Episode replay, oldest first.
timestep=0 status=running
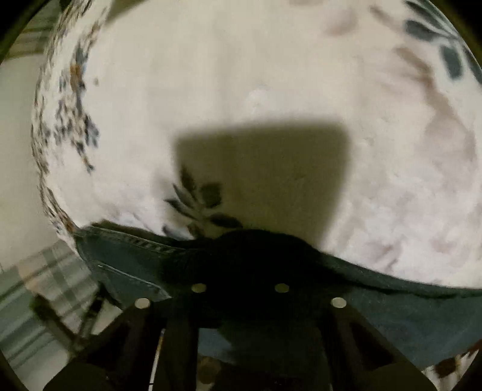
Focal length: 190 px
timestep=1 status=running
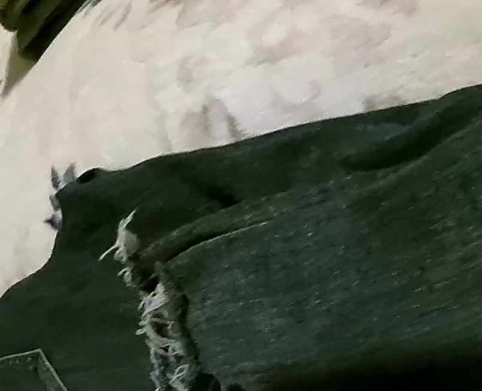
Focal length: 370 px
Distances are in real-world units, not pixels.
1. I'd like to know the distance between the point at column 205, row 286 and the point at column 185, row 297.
1.1cm
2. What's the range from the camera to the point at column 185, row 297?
13.9cm
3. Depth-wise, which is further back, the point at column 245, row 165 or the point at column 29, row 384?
the point at column 29, row 384
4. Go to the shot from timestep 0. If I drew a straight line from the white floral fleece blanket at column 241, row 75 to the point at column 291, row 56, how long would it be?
2.6cm
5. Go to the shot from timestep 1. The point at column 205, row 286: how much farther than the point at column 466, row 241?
4.0cm
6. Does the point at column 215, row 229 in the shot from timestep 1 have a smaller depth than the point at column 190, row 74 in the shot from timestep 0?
nope
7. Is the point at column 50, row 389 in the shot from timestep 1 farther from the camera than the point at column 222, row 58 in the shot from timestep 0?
yep
